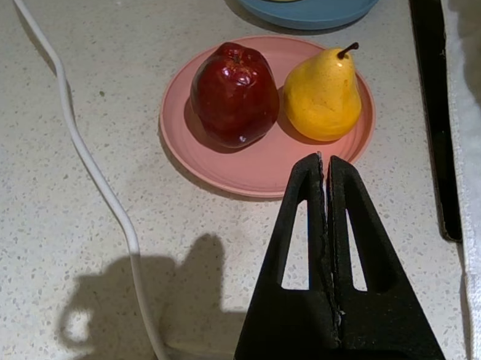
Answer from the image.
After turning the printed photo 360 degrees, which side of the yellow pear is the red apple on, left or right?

Left.

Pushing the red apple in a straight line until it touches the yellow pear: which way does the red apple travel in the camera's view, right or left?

Right.

